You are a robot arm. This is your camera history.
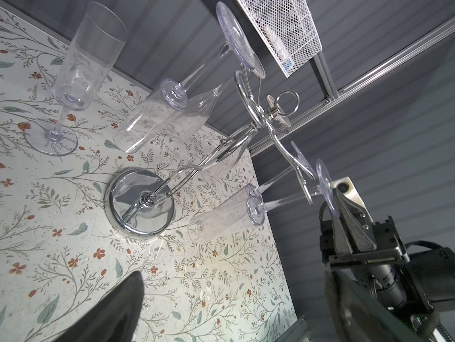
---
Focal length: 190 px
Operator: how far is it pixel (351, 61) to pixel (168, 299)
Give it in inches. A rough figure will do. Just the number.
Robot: 36
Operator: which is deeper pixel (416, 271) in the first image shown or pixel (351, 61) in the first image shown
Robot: pixel (351, 61) in the first image shown
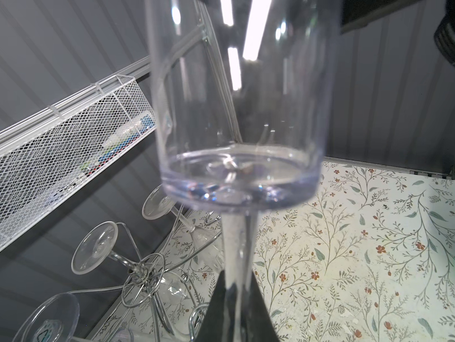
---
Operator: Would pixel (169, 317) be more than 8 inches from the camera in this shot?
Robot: Yes
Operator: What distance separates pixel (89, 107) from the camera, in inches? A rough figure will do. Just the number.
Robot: 15
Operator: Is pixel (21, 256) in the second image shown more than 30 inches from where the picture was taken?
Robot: No
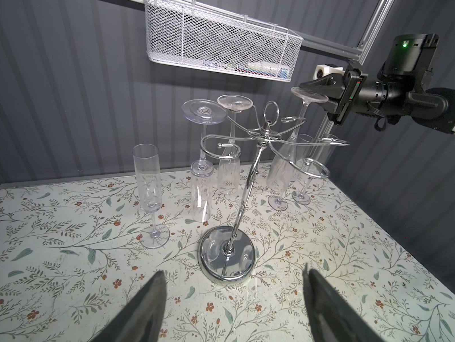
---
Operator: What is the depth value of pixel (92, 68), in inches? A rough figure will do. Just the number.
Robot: 19
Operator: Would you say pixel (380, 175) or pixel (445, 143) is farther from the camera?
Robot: pixel (380, 175)
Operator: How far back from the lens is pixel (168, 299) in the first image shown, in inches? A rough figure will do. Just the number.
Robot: 15
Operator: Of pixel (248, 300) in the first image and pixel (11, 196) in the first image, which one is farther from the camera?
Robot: pixel (248, 300) in the first image
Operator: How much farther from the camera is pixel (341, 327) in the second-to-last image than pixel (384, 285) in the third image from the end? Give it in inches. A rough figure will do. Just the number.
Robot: 4
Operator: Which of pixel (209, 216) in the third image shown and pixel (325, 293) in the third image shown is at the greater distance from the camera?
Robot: pixel (209, 216) in the third image shown
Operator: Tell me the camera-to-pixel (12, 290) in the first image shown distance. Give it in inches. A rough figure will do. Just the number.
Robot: 10
